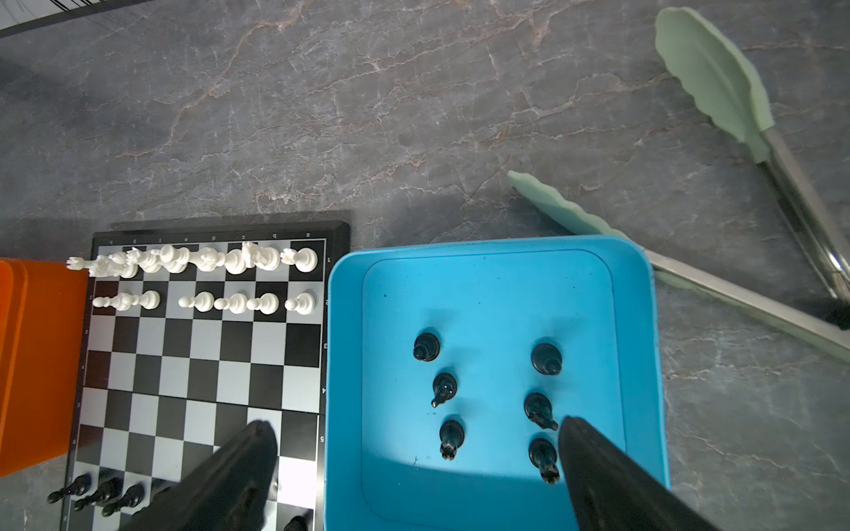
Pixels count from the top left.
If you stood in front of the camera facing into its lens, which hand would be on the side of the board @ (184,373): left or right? right
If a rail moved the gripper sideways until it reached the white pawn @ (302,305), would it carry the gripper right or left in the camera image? left
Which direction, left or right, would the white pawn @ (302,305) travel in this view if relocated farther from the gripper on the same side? left
